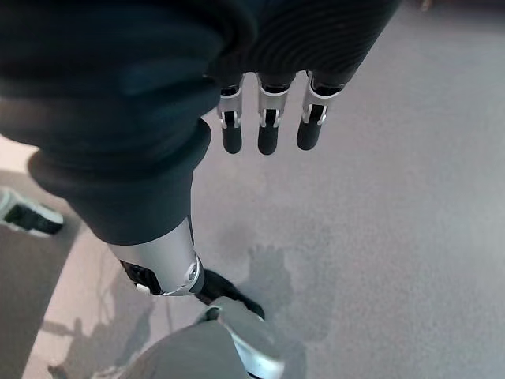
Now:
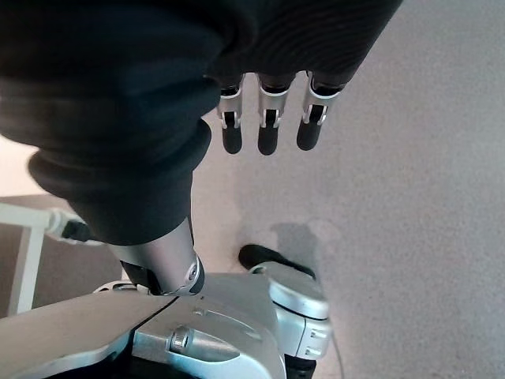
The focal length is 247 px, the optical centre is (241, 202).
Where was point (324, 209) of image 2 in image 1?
[287, 247]
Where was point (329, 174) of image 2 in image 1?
[299, 213]
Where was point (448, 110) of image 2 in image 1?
[418, 177]
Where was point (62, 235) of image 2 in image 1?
[5, 218]
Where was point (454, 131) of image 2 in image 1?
[421, 198]
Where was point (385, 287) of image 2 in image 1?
[332, 340]
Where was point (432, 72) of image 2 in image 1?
[410, 139]
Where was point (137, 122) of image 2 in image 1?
on the gripper
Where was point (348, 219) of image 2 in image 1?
[308, 262]
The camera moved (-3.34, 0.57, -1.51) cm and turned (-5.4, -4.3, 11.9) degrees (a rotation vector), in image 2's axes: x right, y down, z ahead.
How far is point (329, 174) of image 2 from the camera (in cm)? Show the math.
Same point in image 1: (299, 213)
Lens distortion: small
Corrected for the turn = (299, 213) rotated by (5.4, 4.3, -11.9) degrees = (318, 175)
Disparity in x = 318 − 329 = -11 px
Pixels from centre = 318 − 241 = 77 px
Depth = (focal length × move right − pixels from centre × move ahead) ÷ disparity = (247 × (-3.34) − 77 × (-1.51)) ÷ (-11) = (-824.98 − (-116.27)) ÷ (-11) = -708.71 ÷ (-11) = 64.4 cm
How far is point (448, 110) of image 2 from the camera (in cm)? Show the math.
Same point in image 1: (418, 177)
Lens distortion: small
Corrected for the turn = (418, 177) rotated by (5.4, 4.3, -11.9) degrees = (440, 110)
Disparity in x = 440 − 448 = -8 px, too small to triangulate
Estimated depth ≈ 61.1 cm
